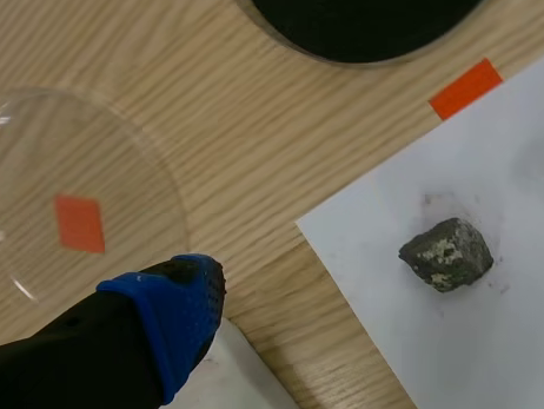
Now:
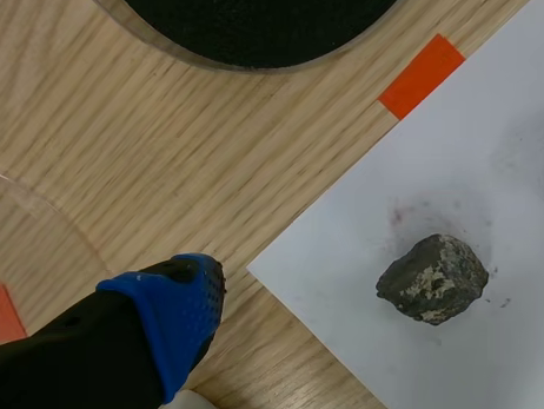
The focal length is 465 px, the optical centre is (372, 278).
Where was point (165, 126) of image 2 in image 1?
[255, 95]
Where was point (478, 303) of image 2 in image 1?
[481, 284]
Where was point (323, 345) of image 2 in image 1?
[345, 300]
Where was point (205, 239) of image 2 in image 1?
[268, 192]
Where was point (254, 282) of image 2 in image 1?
[299, 235]
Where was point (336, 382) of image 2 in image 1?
[349, 335]
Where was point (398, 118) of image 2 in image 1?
[442, 119]
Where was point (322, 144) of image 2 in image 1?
[377, 130]
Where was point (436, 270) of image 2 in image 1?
[449, 241]
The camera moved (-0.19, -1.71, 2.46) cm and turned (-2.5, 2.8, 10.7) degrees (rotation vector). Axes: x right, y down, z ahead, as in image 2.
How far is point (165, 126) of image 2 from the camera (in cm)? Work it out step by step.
In image 1: (255, 95)
Lens distortion: small
Corrected for the turn = (255, 95) rotated by (2.5, -2.8, -10.7) degrees = (193, 96)
Shift in y = 96 - 126 = -30 px
Pixels from centre = 96 - 278 = -182 px
Depth = (focal length * move down - pixels from centre * move ahead) / shift = (465 * (-1.71) - (-182) * 2.46) / (-30) = (-795.15 - (-447.72)) / (-30) = -347.43 / (-30) = 11.6 cm
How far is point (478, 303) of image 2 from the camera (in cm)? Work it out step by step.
In image 1: (481, 284)
Lens distortion: small
Corrected for the turn = (481, 284) rotated by (2.5, -2.8, -10.7) degrees = (455, 246)
Shift in y = 246 - 303 = -57 px
Pixels from centre = 246 - 278 = -32 px
Depth = (focal length * move down - pixels from centre * move ahead) / shift = (465 * (-1.71) - (-32) * 2.46) / (-57) = (-795.15 - (-78.72)) / (-57) = -716.43 / (-57) = 12.6 cm
